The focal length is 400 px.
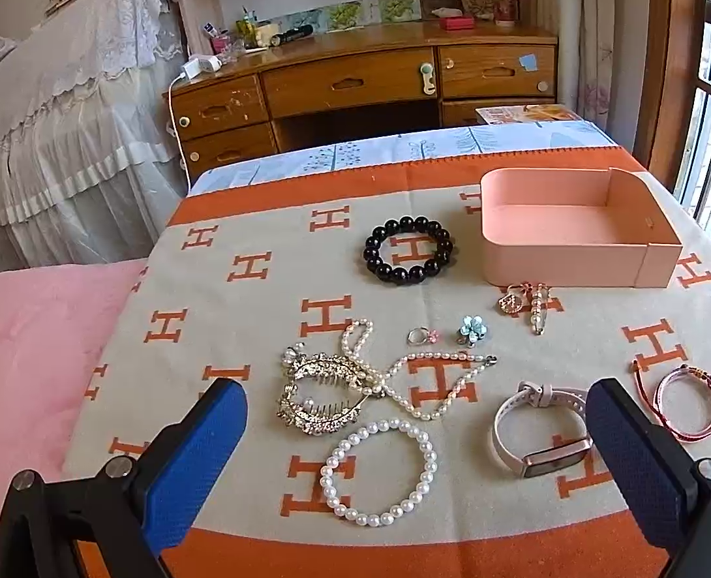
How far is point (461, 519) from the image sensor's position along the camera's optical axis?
20.5 centimetres

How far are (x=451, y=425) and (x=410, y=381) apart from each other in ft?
0.155

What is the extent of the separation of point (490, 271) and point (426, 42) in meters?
0.863

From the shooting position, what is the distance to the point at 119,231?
1.328 metres

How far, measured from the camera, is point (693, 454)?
179 mm

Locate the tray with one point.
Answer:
(578, 234)

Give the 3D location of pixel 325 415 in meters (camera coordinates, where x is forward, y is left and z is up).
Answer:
(0.274, 0.023, -0.089)

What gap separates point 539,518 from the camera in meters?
0.191

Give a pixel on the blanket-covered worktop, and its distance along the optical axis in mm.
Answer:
[218, 296], 398 mm

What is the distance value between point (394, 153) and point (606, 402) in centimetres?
51.7

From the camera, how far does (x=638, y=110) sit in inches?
29.33

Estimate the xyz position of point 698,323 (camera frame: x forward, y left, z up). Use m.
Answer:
(0.247, -0.286, -0.035)

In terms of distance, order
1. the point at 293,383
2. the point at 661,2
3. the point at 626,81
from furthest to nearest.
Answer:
1. the point at 626,81
2. the point at 661,2
3. the point at 293,383

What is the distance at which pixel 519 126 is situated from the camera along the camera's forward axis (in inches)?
22.17

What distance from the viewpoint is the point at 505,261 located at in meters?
0.310

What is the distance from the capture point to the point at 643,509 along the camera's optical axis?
0.064 m

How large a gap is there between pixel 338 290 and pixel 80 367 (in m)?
0.506

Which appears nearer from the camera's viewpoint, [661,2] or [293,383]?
[293,383]
